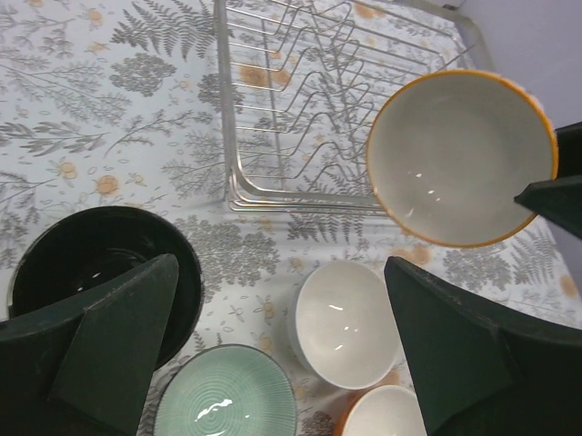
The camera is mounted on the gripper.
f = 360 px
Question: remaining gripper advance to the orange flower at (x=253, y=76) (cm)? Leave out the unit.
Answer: 36.2

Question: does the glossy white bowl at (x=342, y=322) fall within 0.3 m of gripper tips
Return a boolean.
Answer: true

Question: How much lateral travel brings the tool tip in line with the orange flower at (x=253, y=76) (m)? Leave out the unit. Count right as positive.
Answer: -0.041

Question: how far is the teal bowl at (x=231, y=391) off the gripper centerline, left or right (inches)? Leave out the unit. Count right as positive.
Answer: -1.8

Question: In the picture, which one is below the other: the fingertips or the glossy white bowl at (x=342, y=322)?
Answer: the glossy white bowl at (x=342, y=322)

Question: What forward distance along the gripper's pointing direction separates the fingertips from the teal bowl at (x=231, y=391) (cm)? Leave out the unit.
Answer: 0.6

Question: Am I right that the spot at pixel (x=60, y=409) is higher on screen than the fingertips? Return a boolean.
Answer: false

